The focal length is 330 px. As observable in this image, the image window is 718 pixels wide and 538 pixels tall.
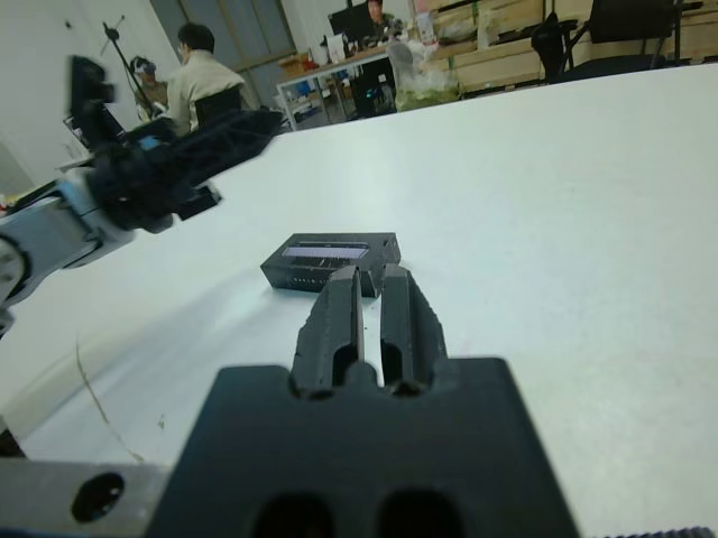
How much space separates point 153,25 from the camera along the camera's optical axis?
11.187 ft

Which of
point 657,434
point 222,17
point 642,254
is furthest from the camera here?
point 222,17

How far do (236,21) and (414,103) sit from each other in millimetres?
3245

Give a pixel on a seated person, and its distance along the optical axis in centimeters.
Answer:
[202,72], 179.9 centimeters

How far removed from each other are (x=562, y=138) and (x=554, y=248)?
0.770 ft

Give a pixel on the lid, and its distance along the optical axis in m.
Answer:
[325, 252], 0.285 m

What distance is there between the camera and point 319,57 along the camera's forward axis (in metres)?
3.296

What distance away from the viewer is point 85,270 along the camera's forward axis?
484mm

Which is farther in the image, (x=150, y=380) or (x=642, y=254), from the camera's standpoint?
(x=150, y=380)

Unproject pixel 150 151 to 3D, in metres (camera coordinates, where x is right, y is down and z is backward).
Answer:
(-0.165, -0.102, -0.249)

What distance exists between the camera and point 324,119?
422.8cm

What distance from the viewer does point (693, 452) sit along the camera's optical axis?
0.126 meters

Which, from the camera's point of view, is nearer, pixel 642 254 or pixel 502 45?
pixel 642 254

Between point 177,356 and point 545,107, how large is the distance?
1.929 feet

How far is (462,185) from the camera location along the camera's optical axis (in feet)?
1.214

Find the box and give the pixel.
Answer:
[306,278]

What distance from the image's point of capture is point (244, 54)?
13.957 ft

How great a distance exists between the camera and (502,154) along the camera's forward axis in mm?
410

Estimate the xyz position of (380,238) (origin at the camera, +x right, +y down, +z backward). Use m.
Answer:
(0.009, -0.041, -0.277)

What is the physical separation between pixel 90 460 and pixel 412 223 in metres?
0.304
